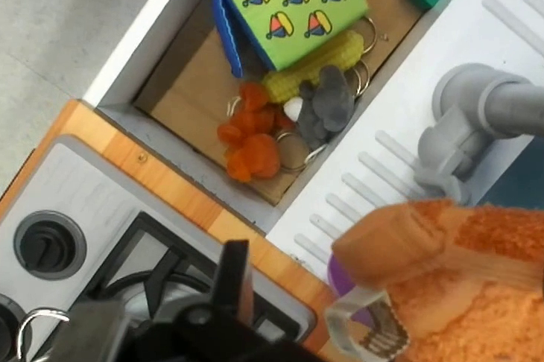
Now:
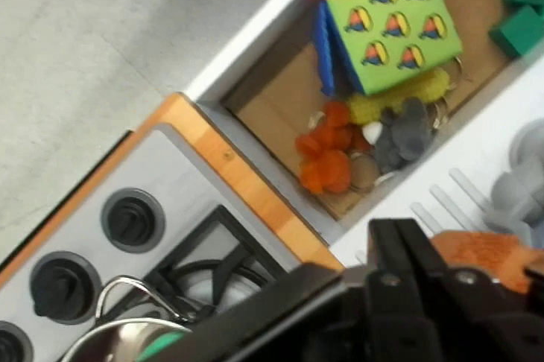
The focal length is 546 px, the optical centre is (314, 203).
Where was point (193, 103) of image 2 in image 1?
[95, 109]
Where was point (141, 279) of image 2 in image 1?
[64, 308]
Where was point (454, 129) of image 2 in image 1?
[375, 91]
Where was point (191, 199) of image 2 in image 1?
[109, 211]
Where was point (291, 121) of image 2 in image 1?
[209, 110]
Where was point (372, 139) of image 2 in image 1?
[294, 116]
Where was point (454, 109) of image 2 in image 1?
[375, 71]
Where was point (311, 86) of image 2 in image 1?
[223, 71]
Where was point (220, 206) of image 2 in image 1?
[141, 213]
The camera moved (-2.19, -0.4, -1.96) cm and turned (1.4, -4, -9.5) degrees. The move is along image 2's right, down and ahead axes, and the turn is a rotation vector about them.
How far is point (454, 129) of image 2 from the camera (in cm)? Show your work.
Same point in image 1: (375, 91)
Lens distortion: small
With the camera's turn undone = (375, 91) rotated by (-1.4, 4, 9.5) degrees = (430, 118)
Disparity in x = 430 - 454 = -24 px
Pixels from centre = 430 - 314 = 116 px
Depth = (focal length * move right - pixels from centre * move ahead) / disparity = (546 * (-2.19) - 116 * (-1.96)) / (-24) = (-1195.74 - (-227.36)) / (-24) = -968.38 / (-24) = 40.3 cm
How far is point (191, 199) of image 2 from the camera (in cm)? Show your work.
Same point in image 1: (109, 211)
Lens distortion: small
With the camera's turn undone = (109, 211) rotated by (-1.4, 4, 9.5) degrees = (152, 194)
Disparity in x = 152 - 191 = -39 px
Pixels from centre = 152 - 314 = -162 px
Depth = (focal length * move right - pixels from centre * move ahead) / disparity = (546 * (-2.19) - (-162) * (-1.96)) / (-39) = (-1195.74 - 317.52) / (-39) = -1513.26 / (-39) = 38.8 cm
